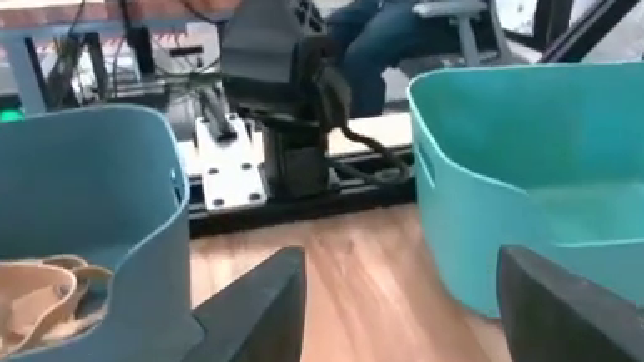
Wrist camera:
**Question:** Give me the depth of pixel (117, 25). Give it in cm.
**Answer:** About 137.7 cm

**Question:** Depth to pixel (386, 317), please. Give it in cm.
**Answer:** About 36.8 cm

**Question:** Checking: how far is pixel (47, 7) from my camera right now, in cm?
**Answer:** About 130.9 cm

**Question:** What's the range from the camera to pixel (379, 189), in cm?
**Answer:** About 47.6 cm

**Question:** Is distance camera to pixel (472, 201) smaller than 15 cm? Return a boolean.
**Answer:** False

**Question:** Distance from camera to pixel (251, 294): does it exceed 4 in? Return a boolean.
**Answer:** False

